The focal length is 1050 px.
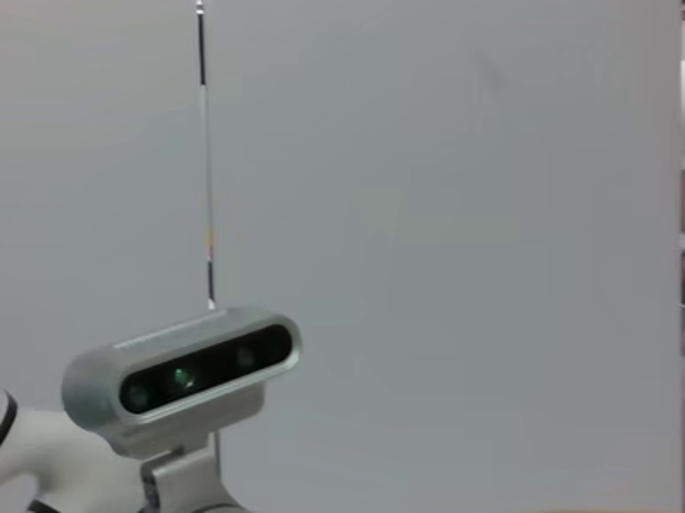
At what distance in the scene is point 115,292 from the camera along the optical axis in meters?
0.803

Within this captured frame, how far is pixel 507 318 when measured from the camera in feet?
2.830

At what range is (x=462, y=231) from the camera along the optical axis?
84.8cm

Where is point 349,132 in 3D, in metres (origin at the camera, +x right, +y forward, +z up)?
(0.005, 0.822, 0.097)

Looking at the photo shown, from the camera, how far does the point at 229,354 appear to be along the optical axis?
15.75 inches

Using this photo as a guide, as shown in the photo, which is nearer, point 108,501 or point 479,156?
point 108,501

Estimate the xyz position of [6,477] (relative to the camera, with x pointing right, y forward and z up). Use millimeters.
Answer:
(-161, 500, -106)

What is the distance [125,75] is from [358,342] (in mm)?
276

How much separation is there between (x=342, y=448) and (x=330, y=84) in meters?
0.292

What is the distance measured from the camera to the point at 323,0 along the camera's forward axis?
807 mm

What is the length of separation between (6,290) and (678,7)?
57.1 centimetres

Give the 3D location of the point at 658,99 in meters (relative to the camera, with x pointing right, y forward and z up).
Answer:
(0.253, 0.862, 0.126)

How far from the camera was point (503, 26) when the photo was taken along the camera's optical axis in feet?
2.737

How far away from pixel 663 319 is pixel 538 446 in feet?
0.483

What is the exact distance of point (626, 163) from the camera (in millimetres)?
864

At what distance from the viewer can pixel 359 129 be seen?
823 mm

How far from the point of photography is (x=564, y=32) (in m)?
0.843

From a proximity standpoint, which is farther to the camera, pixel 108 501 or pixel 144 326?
pixel 144 326

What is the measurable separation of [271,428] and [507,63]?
1.135 feet

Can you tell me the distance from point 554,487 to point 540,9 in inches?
15.44
